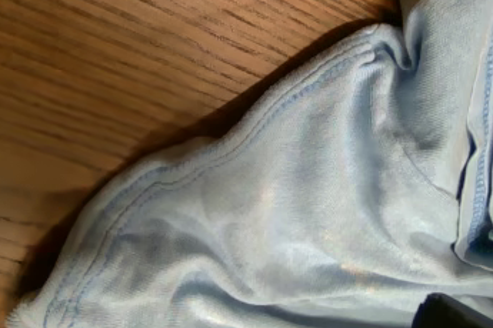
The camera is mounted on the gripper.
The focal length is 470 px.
Are you pointing at the cloth at x=400, y=181 closely enough that the miss is under 0.03 metres? (yes/no)
no
What is the depth value of the cloth at x=400, y=181? Answer in meters.
0.167
